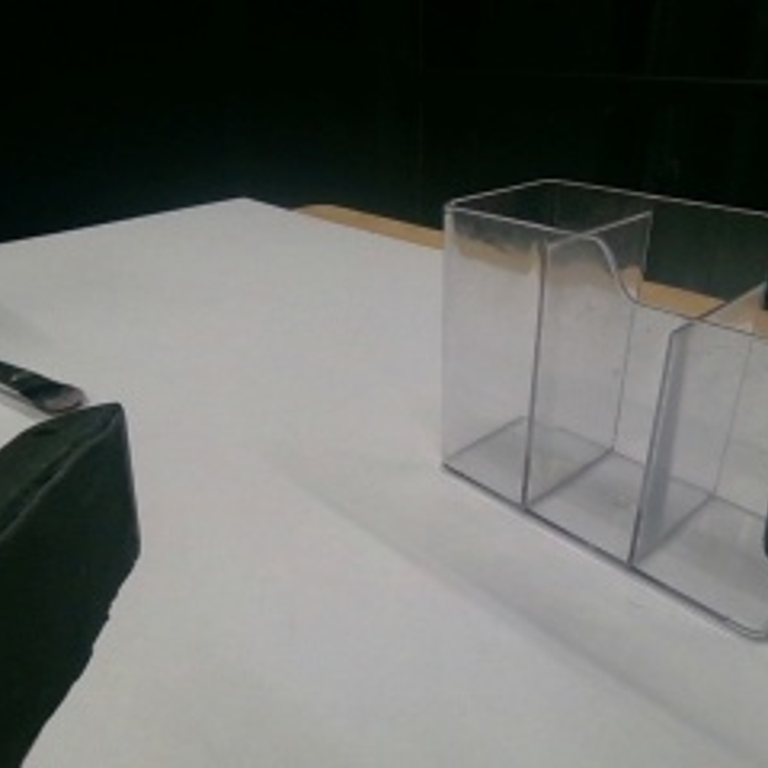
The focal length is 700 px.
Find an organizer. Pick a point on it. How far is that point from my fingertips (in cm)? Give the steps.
Where the fingertips would meet: at (441, 424), depth ≈ 11.2 cm
Organizer: at (654, 315), depth ≈ 18.3 cm
Ahead = object depth − fingertip depth = 18.3 − 11.2 = 7.1 cm
Right of the fingertips ≈ 6.2 cm
Down from the fingertips ≈ -2.4 cm
Distance = √(ahead² + right² + down²) = √(7.1² + 6.2² + (-2.4)²) = 9.7 cm
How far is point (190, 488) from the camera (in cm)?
26.5
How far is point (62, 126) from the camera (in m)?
1.081
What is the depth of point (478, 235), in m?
0.220
